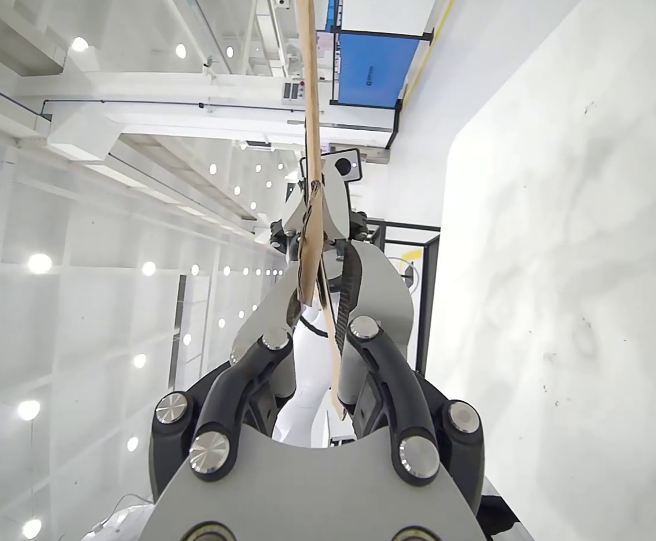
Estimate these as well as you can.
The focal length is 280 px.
Figure out whether the surface at (260, 108) or the surface at (137, 266) is nearer the camera.
Answer: the surface at (260, 108)
Figure out whether the surface at (75, 34) or the surface at (372, 52) is nearer the camera.
Answer: the surface at (75, 34)
Figure out whether the surface at (55, 88) or the surface at (151, 146) is nearer the camera.
Answer: the surface at (55, 88)
Straight-line distance, the surface at (260, 108) to the surface at (137, 266)? No need to be exact.
Answer: about 2.5 m
How much is the distance from the surface at (569, 499) to the surface at (151, 146)? No need to be exact.
Answer: about 4.4 m
